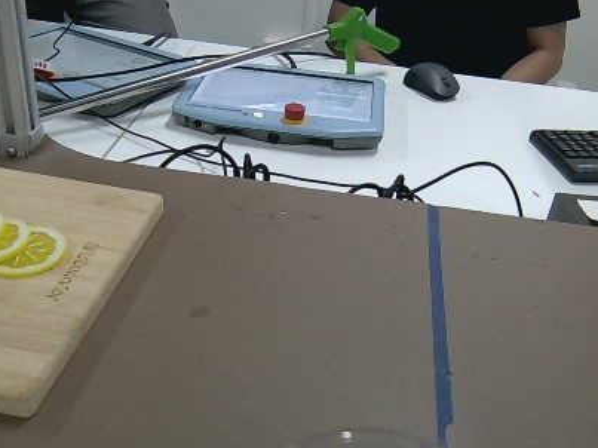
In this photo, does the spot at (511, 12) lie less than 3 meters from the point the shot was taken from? Yes
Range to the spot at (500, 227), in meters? Measured from the camera, the spot at (500, 227) is 0.614 meters away.
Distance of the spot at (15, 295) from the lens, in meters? The range from the camera to the spot at (15, 295) is 0.449 meters.
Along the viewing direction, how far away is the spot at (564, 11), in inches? From the lens, the spot at (564, 11) is about 59.6 inches away.
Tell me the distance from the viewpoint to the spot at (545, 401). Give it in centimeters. Seen from the camera, the spot at (545, 401) lies at a depth of 43.6 centimeters.
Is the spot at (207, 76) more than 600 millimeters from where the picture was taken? Yes
